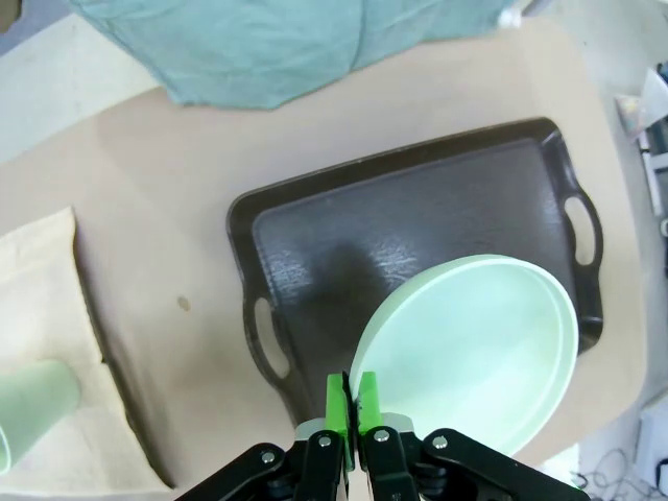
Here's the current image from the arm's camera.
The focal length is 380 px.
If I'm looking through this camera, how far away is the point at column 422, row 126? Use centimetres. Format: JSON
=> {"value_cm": 40.8}
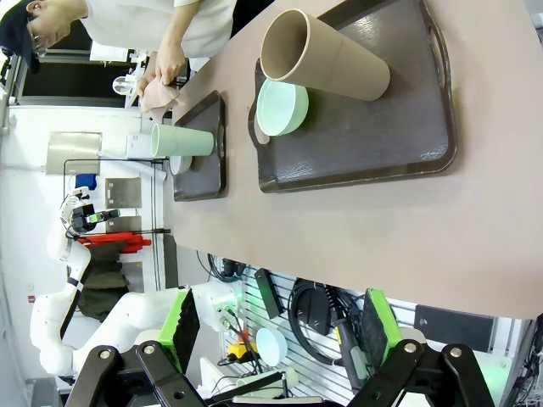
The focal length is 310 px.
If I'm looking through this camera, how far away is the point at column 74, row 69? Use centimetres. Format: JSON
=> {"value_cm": 340.5}
